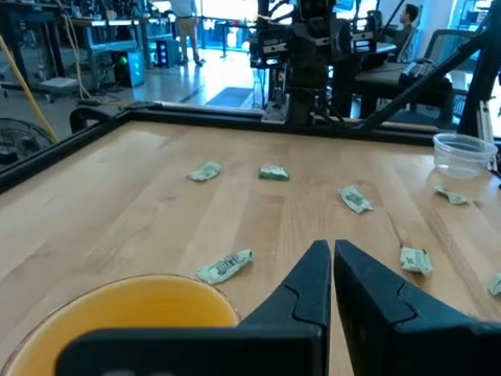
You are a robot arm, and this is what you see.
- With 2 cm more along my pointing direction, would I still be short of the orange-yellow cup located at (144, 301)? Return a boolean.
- true
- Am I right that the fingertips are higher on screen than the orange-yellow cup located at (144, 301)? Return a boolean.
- true
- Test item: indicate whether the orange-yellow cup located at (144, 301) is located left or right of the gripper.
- left
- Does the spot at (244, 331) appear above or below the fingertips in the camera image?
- below
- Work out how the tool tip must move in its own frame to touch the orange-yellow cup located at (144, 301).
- left by 8.3 cm / down by 4.9 cm / forward by 3.7 cm
